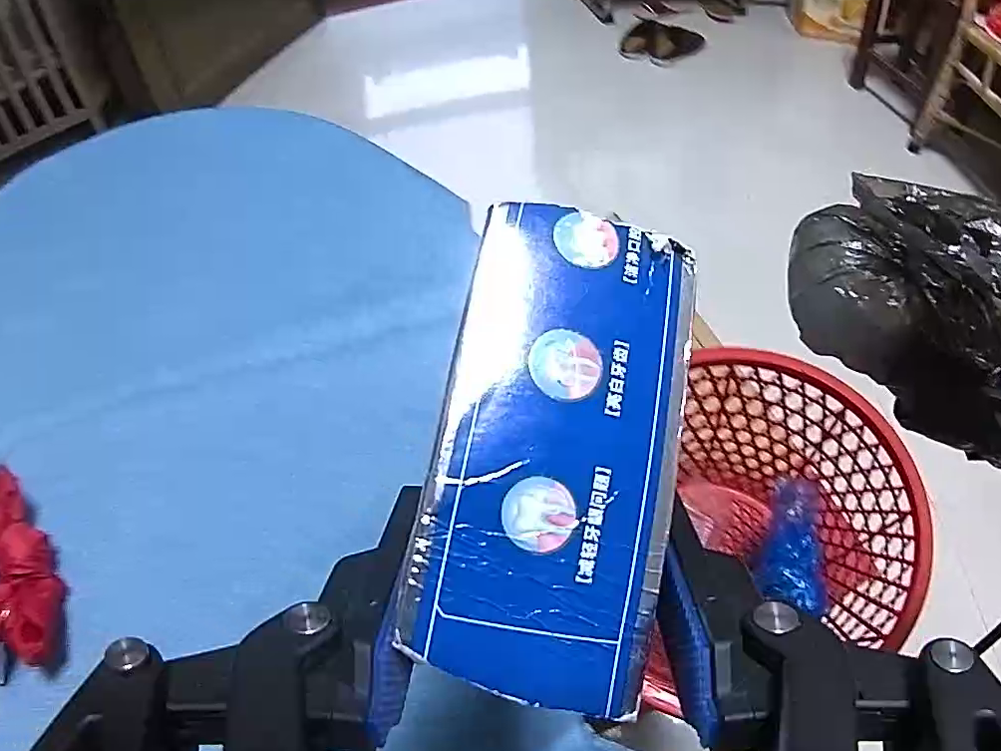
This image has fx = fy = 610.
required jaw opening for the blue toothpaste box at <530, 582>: 1.6 in
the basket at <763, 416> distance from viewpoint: 16.0 in
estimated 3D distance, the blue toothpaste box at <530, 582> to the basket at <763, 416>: 13.9 in
